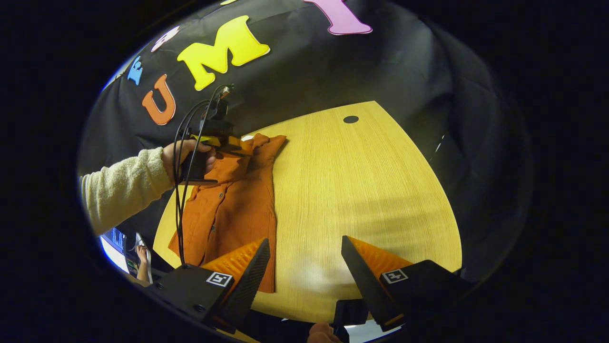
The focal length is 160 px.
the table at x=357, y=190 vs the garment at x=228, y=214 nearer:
The table.
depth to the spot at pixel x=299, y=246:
0.264m.
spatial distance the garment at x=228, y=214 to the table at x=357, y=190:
0.338m.
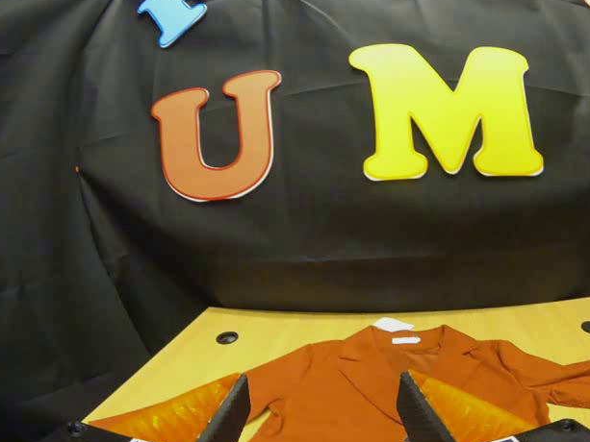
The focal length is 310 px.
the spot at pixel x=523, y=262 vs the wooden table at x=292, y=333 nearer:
The spot at pixel x=523, y=262.
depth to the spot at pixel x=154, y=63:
0.638m.
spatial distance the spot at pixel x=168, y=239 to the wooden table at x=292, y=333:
0.385m.
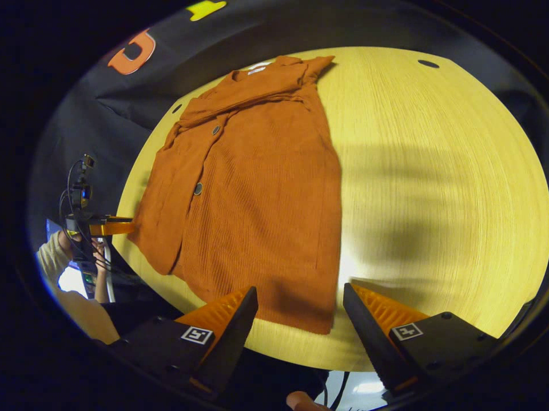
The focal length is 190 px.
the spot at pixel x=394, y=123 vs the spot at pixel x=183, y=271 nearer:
The spot at pixel x=394, y=123.
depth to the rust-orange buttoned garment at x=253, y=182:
0.226m.
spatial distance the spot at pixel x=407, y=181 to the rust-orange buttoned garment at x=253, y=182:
0.178m.
